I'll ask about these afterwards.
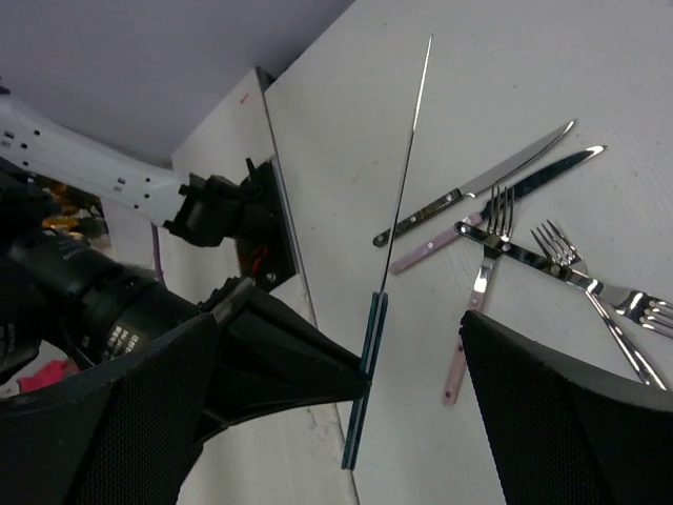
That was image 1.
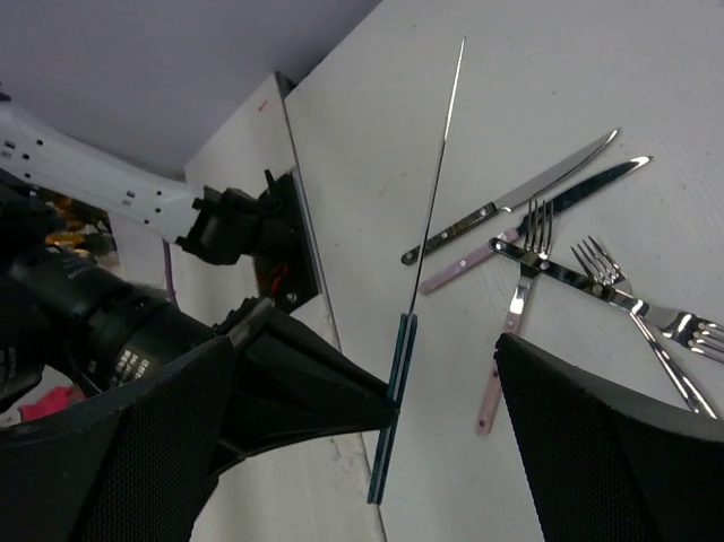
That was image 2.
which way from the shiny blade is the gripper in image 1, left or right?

Left

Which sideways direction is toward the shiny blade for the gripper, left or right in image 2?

Right

